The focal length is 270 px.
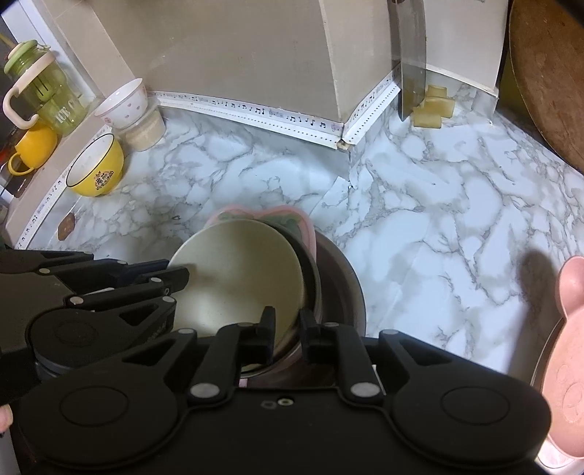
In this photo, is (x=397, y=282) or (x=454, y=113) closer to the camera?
(x=397, y=282)

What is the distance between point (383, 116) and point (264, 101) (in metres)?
0.155

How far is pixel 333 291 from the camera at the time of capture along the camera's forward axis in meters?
0.211

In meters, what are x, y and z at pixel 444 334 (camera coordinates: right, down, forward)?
(0.148, 0.081, 0.217)

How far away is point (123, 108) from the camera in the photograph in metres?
0.363

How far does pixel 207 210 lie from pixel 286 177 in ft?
0.368

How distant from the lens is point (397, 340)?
0.083m

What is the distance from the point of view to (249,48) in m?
0.231

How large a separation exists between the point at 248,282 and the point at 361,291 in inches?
3.42

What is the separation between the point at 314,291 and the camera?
158 mm

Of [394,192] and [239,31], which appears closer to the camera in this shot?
[239,31]

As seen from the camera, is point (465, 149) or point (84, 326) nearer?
point (84, 326)

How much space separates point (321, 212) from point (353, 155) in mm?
75

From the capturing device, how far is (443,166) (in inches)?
11.75

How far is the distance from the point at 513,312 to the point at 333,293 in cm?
20.1

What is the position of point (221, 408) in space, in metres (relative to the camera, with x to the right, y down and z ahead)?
(-0.014, 0.035, 0.051)

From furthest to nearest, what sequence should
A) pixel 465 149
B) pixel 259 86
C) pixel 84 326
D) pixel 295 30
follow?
1. pixel 465 149
2. pixel 259 86
3. pixel 295 30
4. pixel 84 326

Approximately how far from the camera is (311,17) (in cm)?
16.2

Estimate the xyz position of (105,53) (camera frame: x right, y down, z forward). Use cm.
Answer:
(-36.7, -39.2, 34.6)

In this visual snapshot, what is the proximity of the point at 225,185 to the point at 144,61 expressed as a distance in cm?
31.1

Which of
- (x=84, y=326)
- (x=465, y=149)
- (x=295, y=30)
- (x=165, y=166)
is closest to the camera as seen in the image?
(x=84, y=326)

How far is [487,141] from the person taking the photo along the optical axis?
0.301 m

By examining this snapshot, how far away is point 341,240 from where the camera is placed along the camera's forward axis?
28.5 cm
